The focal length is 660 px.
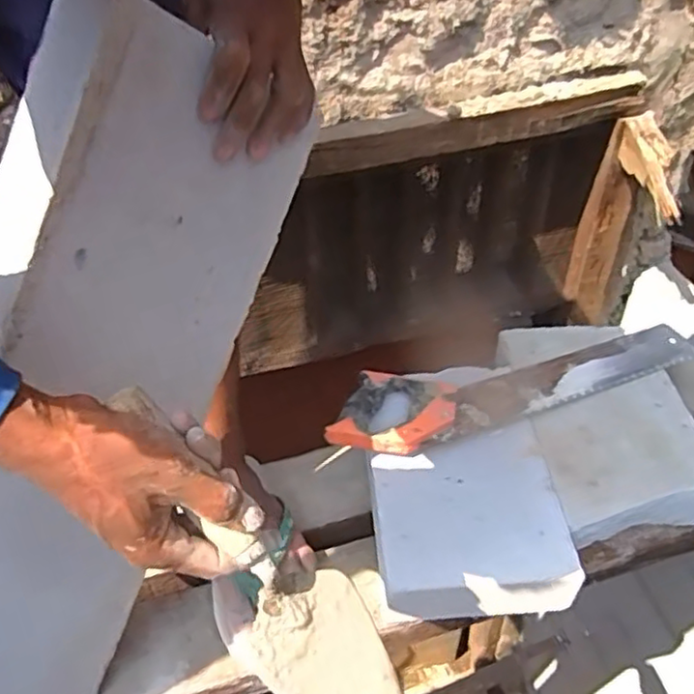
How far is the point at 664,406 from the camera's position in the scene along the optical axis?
825 millimetres

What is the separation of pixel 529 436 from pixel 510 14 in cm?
58.9

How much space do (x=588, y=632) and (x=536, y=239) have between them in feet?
3.815

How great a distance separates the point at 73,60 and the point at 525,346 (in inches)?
26.58

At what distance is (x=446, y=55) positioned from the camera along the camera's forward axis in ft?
3.095

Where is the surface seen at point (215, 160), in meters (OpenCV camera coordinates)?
(-0.096, -0.136, 0.483)

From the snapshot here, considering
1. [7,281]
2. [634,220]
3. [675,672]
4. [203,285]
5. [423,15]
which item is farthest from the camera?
[675,672]

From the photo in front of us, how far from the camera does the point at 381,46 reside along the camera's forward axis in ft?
2.991

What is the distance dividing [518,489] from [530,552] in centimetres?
7.5

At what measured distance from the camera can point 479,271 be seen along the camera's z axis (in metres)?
1.244

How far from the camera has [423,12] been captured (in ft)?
2.929

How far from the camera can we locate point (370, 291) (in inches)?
46.61

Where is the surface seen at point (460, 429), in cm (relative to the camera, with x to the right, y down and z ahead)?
(13.2, 9.6, 77.2)

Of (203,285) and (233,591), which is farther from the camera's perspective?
(233,591)

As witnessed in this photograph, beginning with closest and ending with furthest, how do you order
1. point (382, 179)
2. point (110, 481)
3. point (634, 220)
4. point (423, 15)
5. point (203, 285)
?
1. point (110, 481)
2. point (203, 285)
3. point (423, 15)
4. point (382, 179)
5. point (634, 220)

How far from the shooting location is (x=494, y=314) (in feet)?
4.158

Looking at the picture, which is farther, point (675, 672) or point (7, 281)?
point (675, 672)

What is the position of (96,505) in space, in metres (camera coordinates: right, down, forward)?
(-0.134, 0.084, 0.353)

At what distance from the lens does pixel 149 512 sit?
364mm

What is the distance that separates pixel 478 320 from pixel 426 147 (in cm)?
41.2

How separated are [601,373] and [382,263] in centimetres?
44.7

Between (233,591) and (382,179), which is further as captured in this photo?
(382,179)

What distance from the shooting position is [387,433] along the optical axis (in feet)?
2.457
